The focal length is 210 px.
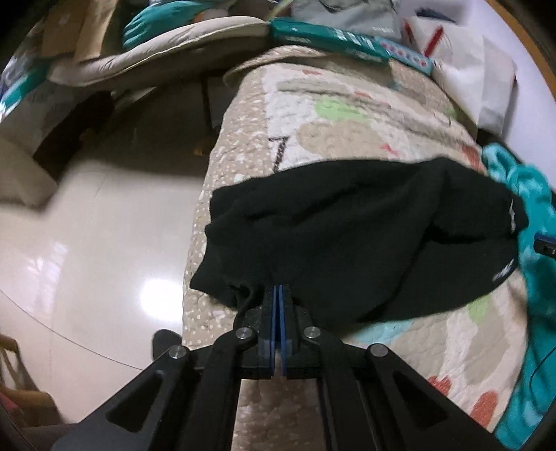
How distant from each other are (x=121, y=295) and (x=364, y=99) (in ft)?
2.24

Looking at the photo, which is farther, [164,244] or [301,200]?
[164,244]

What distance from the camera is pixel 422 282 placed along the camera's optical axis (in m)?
0.15

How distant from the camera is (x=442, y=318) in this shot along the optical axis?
0.14m

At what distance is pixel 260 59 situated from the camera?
365 millimetres

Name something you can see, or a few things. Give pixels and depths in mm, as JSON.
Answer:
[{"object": "quilt", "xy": [347, 115], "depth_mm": 277}, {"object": "black pants", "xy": [365, 236], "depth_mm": 149}]

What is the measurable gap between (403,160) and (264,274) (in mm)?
256

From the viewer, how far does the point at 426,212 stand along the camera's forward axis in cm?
15.3

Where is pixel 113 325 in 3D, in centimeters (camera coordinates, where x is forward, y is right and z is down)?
(37.8, -40.6, 22.9)

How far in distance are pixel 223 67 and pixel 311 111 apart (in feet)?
1.04

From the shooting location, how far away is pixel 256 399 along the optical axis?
0.11m

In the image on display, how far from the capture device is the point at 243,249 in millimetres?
142

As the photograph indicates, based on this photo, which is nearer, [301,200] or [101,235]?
[301,200]

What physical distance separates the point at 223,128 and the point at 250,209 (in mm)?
228

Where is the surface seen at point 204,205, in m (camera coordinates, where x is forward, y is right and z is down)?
(0.224, -0.080, -0.030)

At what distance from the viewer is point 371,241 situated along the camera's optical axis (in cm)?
14.8

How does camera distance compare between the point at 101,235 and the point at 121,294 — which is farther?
the point at 101,235

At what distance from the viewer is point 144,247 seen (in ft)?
1.62
